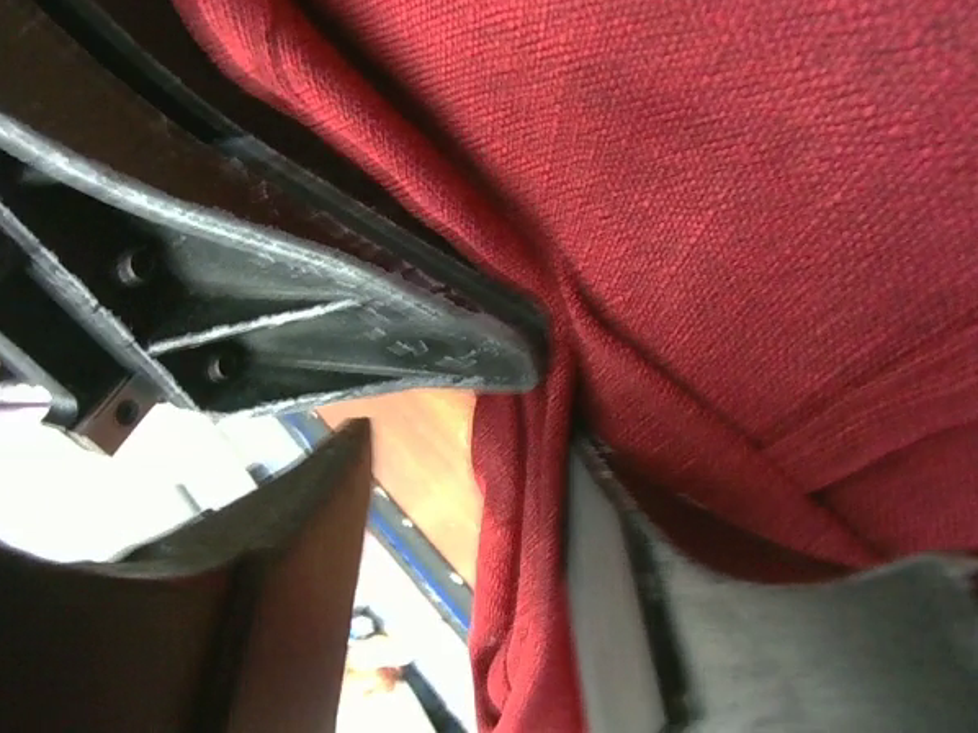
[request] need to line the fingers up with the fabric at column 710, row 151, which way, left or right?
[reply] Right.
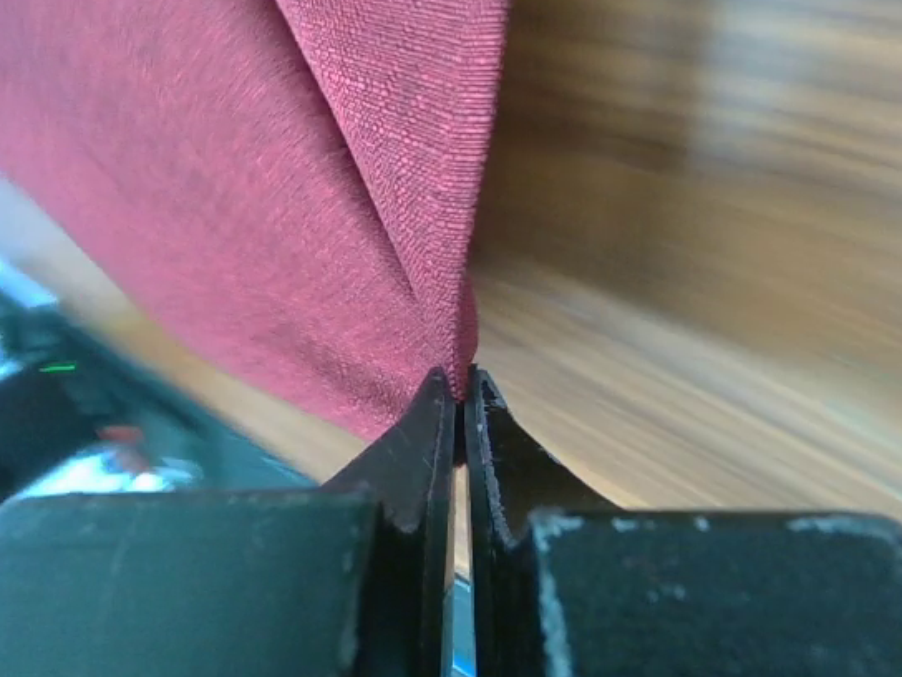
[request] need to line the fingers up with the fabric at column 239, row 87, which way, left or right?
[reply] Left.
